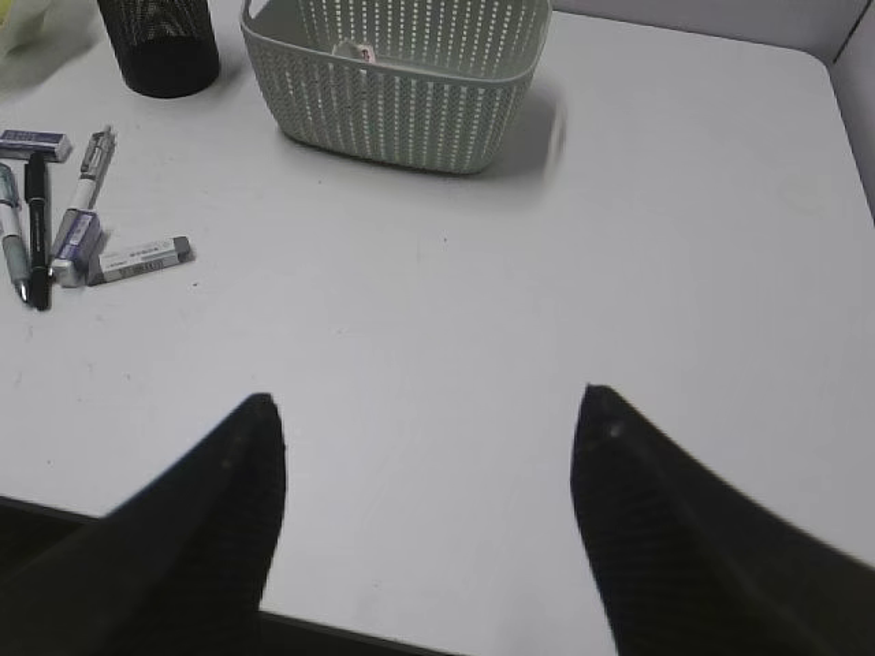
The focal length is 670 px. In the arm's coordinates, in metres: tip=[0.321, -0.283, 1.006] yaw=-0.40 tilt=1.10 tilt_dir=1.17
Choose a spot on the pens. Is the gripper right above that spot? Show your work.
Pens: pixel (34, 226)
Spot straight below the gripper: below the picture
Offset right in the picture ≈ -0.250 m
Offset up in the picture ≈ 0.263 m
Picture right, in the arm's axes = (cos(yaw), sin(yaw)) = (cos(-0.40), sin(-0.40)) = (0.921, -0.389)
Picture up, in the arm's axes = (-sin(yaw), cos(yaw)) = (0.389, 0.921)
Move = offset right × picture right + offset up × picture up = -0.250 × (0.921, -0.389) + 0.263 × (0.389, 0.921) = (-0.128, 0.339) m
Goal = tip + move = (0.321, -0.283) + (-0.128, 0.339) = (0.193, 0.056) m
Length of the move = √((-0.128)² + 0.339²) = 0.362 m
Lined up (within 0.02 m)? 0.362 ≥ 0.02, so no
